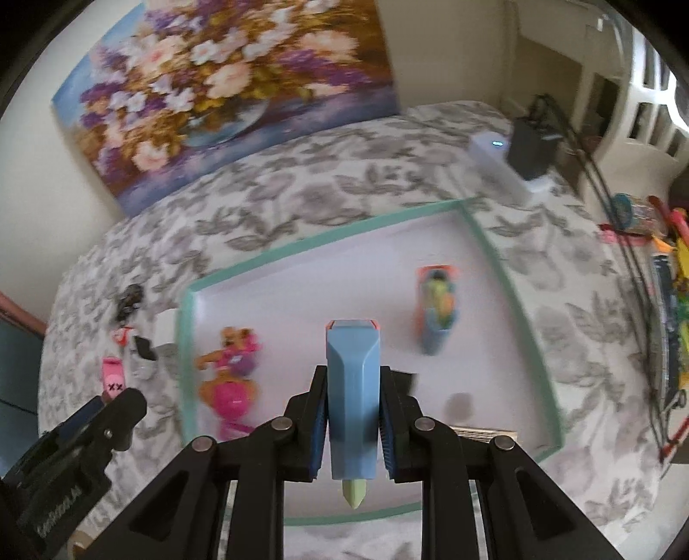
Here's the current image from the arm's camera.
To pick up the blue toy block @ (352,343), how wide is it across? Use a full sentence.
The true width of the blue toy block @ (352,343) is 1.7 centimeters.
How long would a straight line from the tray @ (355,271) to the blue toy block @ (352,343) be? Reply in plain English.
Straight-line distance, the tray @ (355,271) to the blue toy block @ (352,343): 15.8 centimeters.
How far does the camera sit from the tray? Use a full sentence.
The tray lies at roughly 24.0 centimeters from the camera.
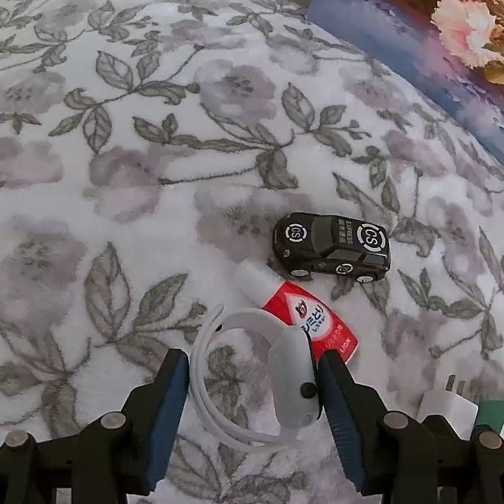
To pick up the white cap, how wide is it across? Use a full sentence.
The true width of the white cap is 1.9 centimeters.
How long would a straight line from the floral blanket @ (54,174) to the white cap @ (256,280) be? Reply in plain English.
Straight-line distance, the floral blanket @ (54,174) to the white cap @ (256,280): 13.9 centimeters.
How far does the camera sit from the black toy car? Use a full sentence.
The black toy car lies at roughly 18.0 centimeters from the camera.
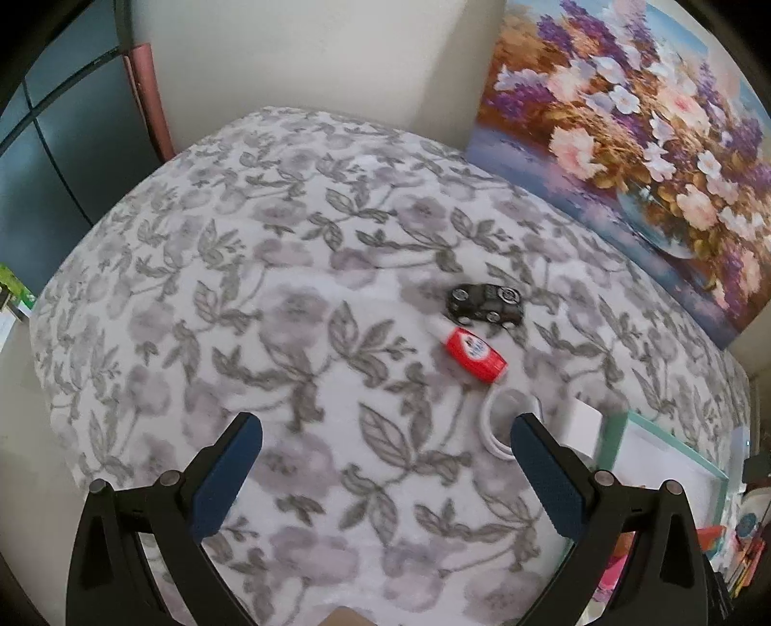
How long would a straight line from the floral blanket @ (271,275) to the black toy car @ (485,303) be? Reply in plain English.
Straight-line distance, the floral blanket @ (271,275) to the black toy car @ (485,303): 20.3 centimeters.
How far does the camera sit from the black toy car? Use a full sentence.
The black toy car lies at roughly 24.3 centimeters from the camera.
